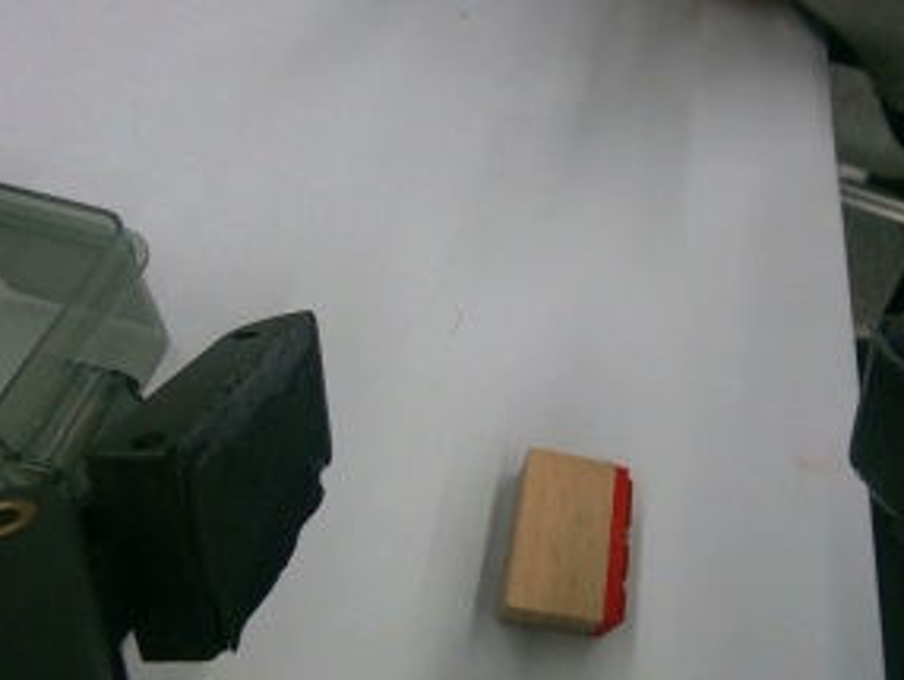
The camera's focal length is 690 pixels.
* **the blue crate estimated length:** Not in the image.
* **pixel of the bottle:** Not visible.
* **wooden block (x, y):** (564, 542)
